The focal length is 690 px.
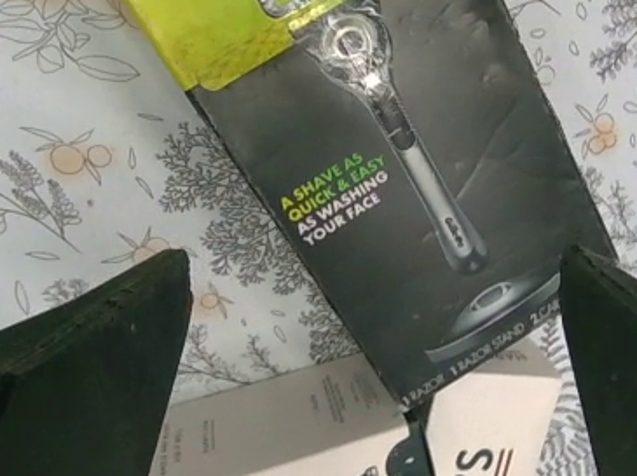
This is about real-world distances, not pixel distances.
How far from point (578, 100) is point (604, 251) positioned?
0.072m

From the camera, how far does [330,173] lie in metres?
0.215

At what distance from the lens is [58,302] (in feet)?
0.897

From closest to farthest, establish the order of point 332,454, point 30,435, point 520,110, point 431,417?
point 30,435, point 520,110, point 332,454, point 431,417

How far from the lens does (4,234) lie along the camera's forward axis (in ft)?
0.854

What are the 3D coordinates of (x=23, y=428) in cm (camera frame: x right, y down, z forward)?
(-3.5, 2.2, 8.6)

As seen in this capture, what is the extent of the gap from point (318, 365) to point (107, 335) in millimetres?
199

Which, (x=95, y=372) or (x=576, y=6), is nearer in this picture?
(x=95, y=372)

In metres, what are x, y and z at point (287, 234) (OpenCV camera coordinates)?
(-0.010, -0.001, 0.220)

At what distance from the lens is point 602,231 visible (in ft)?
0.783

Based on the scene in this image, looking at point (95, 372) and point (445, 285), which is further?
point (445, 285)

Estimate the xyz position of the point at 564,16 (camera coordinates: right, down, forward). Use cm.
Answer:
(9.9, -8.9, 26.3)

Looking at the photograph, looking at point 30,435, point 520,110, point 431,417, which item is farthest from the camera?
point 431,417

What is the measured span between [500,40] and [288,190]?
0.267 ft

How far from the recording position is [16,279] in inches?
10.54

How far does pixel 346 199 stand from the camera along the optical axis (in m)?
0.219

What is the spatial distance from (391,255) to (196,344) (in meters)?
0.103

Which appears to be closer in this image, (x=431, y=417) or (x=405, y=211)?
(x=405, y=211)

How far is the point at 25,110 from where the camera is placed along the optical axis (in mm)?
245

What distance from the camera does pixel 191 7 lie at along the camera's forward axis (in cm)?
19.2

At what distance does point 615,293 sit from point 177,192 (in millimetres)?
186

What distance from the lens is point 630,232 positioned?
305mm

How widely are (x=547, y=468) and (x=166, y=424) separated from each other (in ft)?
0.625
